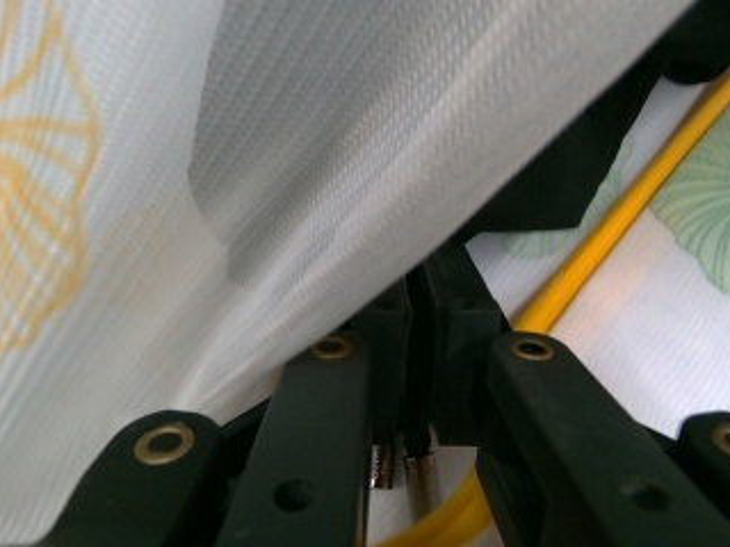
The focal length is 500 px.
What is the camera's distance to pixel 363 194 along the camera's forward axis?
7.2 cm

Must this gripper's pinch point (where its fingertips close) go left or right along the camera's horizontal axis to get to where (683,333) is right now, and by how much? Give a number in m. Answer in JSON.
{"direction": "right", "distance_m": 0.058}

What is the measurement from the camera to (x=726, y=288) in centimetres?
10.9

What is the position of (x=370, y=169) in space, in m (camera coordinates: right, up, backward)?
(0.001, 0.015, -0.071)

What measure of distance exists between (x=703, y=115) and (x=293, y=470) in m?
0.128

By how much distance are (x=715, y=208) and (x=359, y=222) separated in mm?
93

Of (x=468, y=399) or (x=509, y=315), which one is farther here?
(x=509, y=315)

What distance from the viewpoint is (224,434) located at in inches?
2.44

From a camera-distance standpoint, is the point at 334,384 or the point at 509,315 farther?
the point at 509,315

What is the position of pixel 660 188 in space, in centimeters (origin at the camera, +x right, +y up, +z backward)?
(7.0, 2.0, -11.6)

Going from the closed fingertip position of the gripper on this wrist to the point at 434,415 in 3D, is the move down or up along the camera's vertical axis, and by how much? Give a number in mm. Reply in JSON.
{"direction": "down", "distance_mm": 21}

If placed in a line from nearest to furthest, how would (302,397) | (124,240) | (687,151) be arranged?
(302,397), (124,240), (687,151)

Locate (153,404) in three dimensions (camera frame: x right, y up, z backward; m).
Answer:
(-0.041, -0.025, -0.096)

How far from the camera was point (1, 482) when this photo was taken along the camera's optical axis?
95 mm

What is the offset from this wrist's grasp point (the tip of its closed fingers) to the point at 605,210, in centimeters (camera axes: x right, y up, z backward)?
(4.6, 1.7, -0.6)

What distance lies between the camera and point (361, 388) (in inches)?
2.54

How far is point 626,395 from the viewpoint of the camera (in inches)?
4.08

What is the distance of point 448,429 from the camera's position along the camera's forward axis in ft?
0.263

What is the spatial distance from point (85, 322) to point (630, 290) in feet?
0.372

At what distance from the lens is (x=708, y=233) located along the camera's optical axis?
113 millimetres

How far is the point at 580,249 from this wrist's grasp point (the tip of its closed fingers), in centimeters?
3.9

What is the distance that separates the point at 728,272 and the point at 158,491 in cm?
12.1

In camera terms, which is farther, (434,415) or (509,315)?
(509,315)

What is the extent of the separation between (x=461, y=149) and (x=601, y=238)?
2.42 inches

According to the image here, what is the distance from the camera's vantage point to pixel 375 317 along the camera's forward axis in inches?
3.11

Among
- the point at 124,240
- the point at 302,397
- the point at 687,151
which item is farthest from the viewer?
the point at 687,151

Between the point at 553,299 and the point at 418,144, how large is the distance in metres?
0.058
